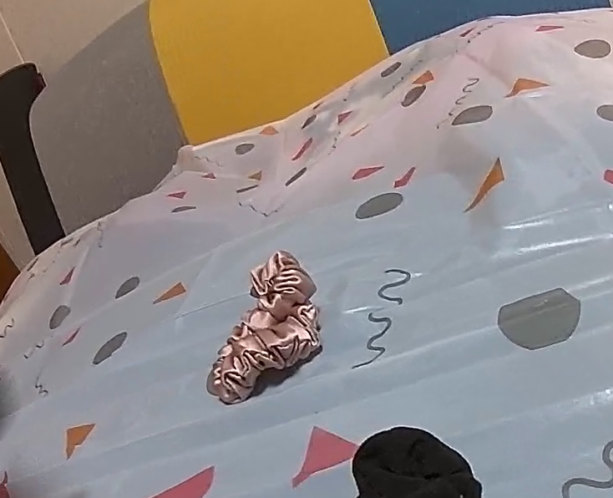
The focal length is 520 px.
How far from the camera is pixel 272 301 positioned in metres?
0.219

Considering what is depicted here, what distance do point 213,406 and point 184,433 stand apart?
1.7 centimetres

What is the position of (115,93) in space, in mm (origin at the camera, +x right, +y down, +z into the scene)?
(-384, -324, 938)

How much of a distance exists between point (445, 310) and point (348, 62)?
699 mm

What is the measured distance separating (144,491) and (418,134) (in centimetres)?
33.9

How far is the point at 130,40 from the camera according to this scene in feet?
2.977

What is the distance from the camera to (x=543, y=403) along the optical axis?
13.6cm

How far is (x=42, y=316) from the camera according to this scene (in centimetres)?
54.4

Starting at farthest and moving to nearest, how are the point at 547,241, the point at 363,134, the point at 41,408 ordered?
the point at 363,134
the point at 41,408
the point at 547,241

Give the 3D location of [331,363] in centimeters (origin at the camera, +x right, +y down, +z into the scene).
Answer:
(1.0, 4.5, 20.1)

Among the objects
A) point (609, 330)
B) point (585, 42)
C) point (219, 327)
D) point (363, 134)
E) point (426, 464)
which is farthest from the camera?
point (363, 134)

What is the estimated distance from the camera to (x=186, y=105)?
35.51 inches

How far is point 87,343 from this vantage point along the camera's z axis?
37.2cm

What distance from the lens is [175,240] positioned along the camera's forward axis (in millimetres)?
535

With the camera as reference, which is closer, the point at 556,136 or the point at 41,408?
the point at 556,136

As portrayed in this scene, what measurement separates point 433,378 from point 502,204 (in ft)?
0.360

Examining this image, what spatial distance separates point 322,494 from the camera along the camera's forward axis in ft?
0.479

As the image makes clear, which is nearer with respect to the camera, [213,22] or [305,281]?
[305,281]

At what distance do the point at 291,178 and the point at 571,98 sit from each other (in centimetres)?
34.4

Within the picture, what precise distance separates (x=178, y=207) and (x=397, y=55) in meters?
0.355

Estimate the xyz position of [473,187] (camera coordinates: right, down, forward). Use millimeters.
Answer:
(89, -36, 274)

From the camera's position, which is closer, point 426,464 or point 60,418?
point 426,464

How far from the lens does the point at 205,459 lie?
18.8cm
